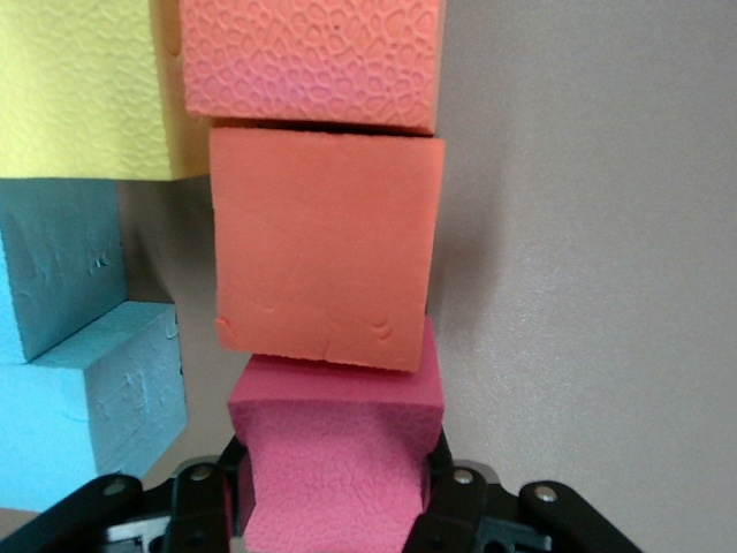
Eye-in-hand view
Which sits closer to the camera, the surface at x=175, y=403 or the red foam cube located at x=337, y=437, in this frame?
The red foam cube located at x=337, y=437.
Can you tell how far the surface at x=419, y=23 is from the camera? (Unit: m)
0.094 metres.
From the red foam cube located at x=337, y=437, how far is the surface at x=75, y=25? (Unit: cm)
12.1 centimetres.
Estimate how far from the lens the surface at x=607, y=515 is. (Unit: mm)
193 millimetres.
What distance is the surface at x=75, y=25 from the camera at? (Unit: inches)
4.0 inches.
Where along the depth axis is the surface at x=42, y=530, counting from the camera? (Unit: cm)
9.2 centimetres.
